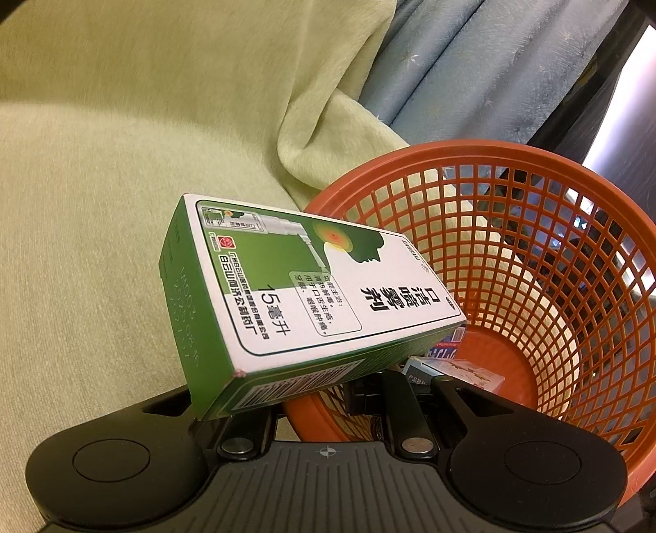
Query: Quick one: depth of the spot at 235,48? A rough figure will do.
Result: 304 mm
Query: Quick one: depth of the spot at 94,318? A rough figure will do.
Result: 138 mm
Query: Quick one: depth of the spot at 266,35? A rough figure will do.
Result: 309 mm
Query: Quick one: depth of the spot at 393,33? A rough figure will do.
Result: 452 mm
